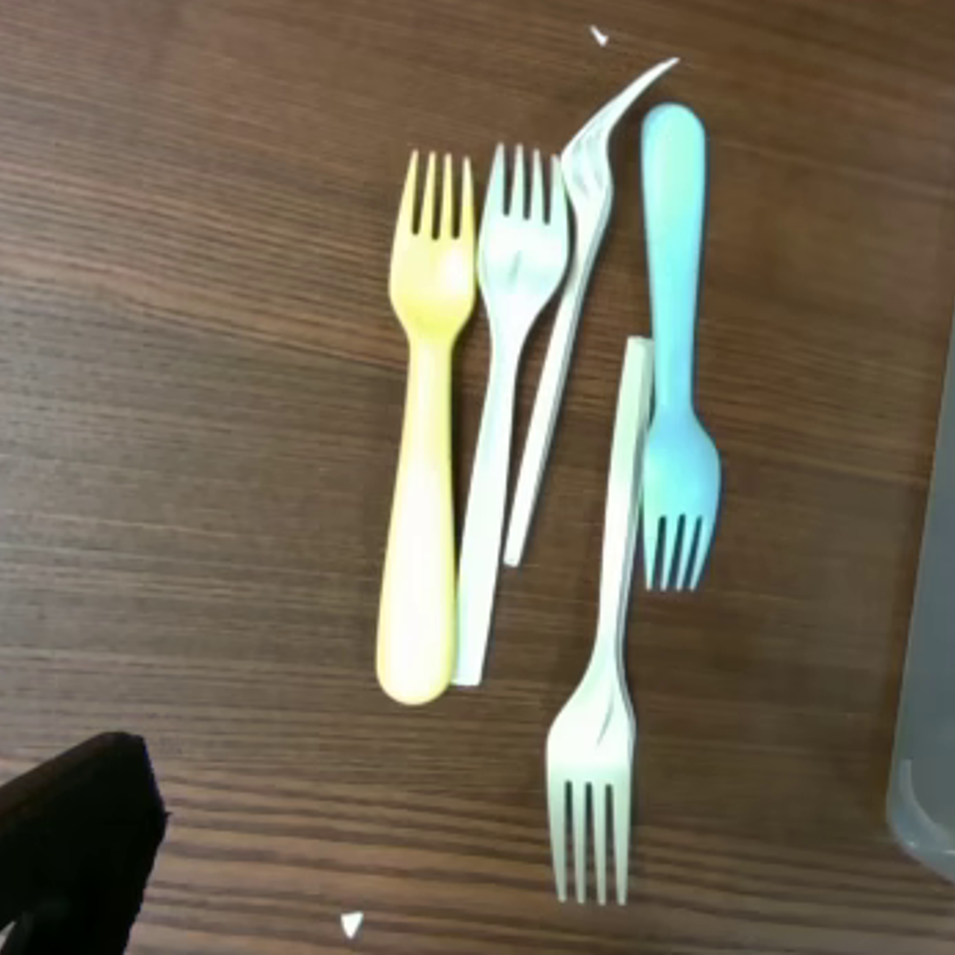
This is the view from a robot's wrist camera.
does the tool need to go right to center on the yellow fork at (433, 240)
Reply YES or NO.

NO.

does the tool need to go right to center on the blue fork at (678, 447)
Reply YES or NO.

YES.

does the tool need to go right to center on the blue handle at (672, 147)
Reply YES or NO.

YES.

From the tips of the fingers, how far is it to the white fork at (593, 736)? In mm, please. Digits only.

174

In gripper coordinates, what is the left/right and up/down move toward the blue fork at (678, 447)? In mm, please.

right by 29, down by 45

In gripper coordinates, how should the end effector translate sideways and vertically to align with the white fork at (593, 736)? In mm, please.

right by 3, down by 116

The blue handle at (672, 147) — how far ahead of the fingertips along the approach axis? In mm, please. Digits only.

236

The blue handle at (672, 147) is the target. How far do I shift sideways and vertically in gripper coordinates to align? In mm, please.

right by 29, up by 36

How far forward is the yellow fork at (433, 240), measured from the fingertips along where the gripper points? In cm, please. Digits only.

20.1

